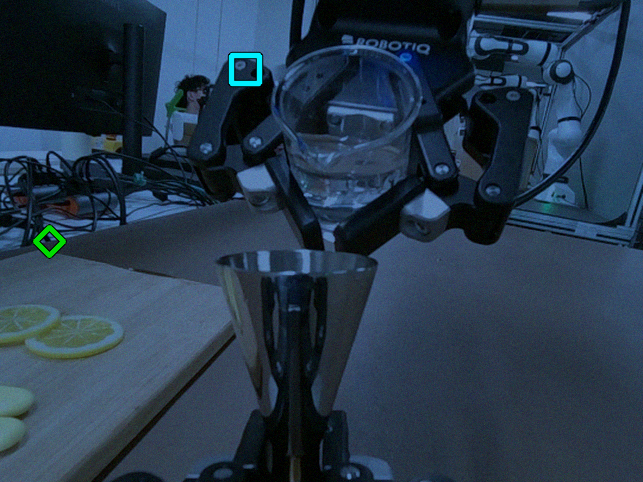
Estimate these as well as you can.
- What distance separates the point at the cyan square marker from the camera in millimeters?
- 239 mm.
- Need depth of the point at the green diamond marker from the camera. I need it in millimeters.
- 575 mm.
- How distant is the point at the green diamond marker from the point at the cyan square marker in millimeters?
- 459 mm.
